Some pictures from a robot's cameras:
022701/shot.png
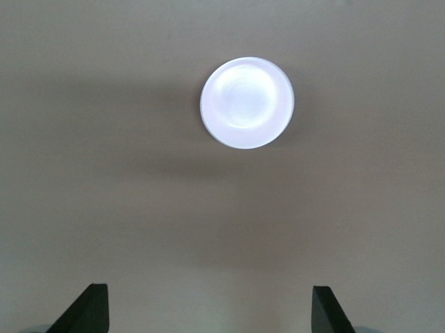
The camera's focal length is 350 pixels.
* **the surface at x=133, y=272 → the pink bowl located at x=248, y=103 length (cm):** 35
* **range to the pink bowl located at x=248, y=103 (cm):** 49
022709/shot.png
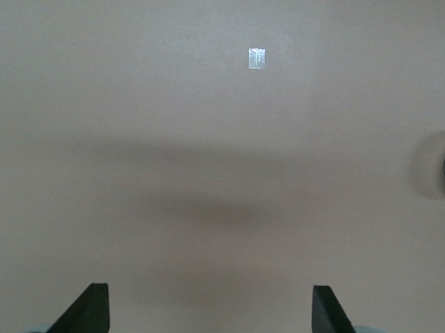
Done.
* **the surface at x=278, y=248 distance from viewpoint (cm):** 60
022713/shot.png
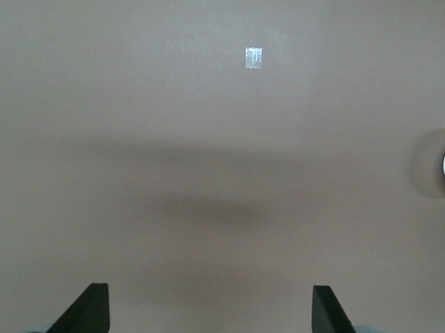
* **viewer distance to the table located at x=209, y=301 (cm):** 62
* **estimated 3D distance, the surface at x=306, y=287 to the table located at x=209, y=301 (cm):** 18
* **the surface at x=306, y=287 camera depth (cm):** 61
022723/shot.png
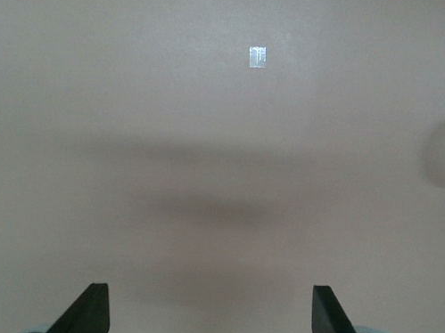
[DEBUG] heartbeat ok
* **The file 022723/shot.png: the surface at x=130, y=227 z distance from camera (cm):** 59
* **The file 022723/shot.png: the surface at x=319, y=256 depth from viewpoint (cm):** 60
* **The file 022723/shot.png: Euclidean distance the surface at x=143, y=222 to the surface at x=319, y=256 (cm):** 31
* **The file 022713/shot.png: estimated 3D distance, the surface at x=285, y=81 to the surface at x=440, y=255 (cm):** 42
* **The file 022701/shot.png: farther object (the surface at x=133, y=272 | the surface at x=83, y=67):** surface at x=133, y=272
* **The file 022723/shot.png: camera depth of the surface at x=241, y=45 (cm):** 52
